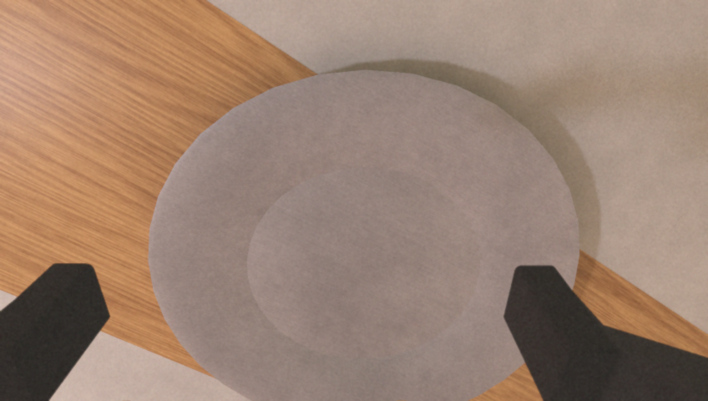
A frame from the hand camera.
Gripper fingertips — closer to the spot at pixel 658,204 or the spot at pixel 222,169? Reply in plain English.
=> Looking at the spot at pixel 658,204 and the spot at pixel 222,169, the one closer to the robot's fingers is the spot at pixel 222,169.
How far must the jaws travel forward to reach the level of the plate seen at 357,240 in inches? Reply in plain English.
=> The plate seen at 357,240 lies ahead of the gripper tips, along the gripper axis, by 5.1 in.
how far is the plate seen at 357,240 off the gripper centerline, left or right in inches? Reply in plain English.
=> In the left-right direction, the plate seen at 357,240 is displaced from the claw by 0.6 in right.
After a 3 in push forward along its pointing axis, is the end effector still shy of the spot at pixel 599,140? True or false?
=> true
Figure out whether the spot at pixel 599,140 lies left or right of the hand. Reply in plain English.
=> The lateral correction needed for the spot at pixel 599,140 is to the right.
